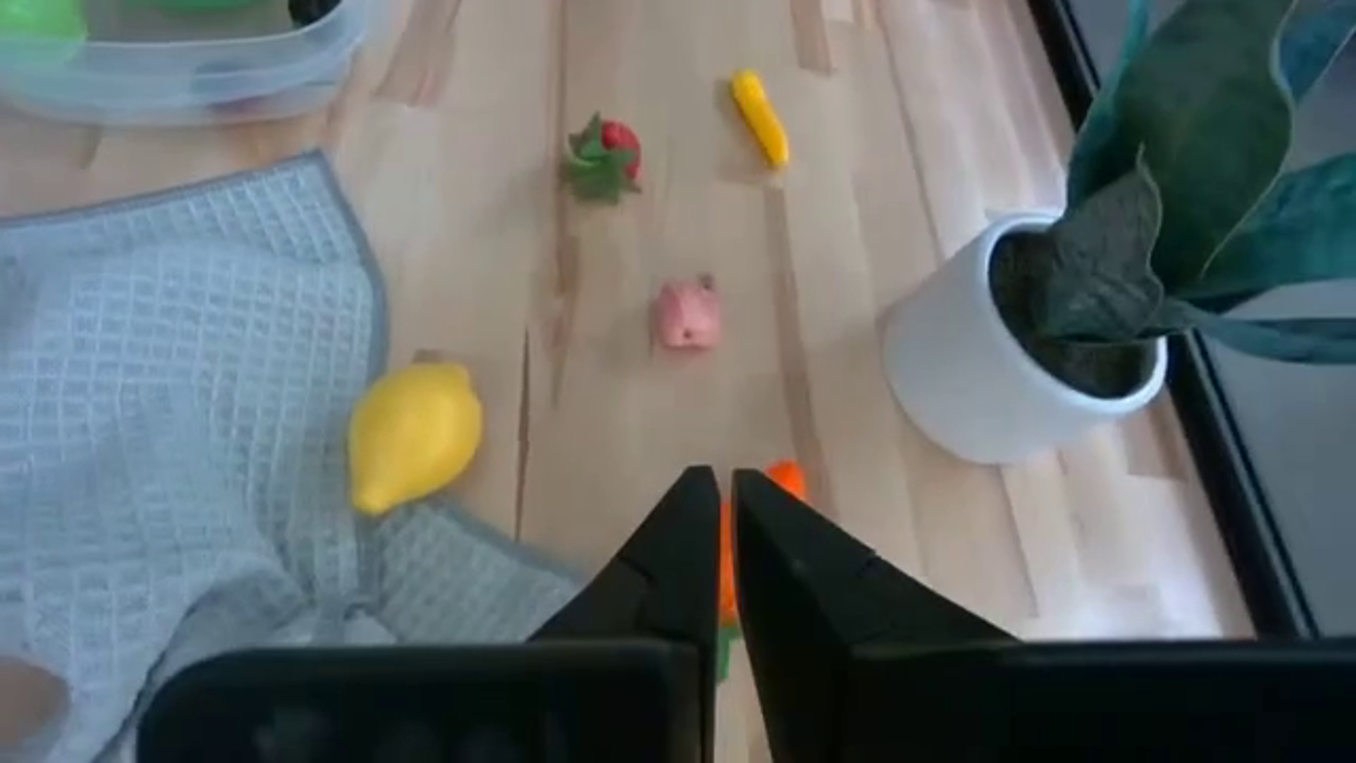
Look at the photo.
Edge to edge, how wide is the yellow lemon?

45 mm.

How far are the white pot near 986,403 and the yellow lemon near 416,424 from each other?

228 mm.

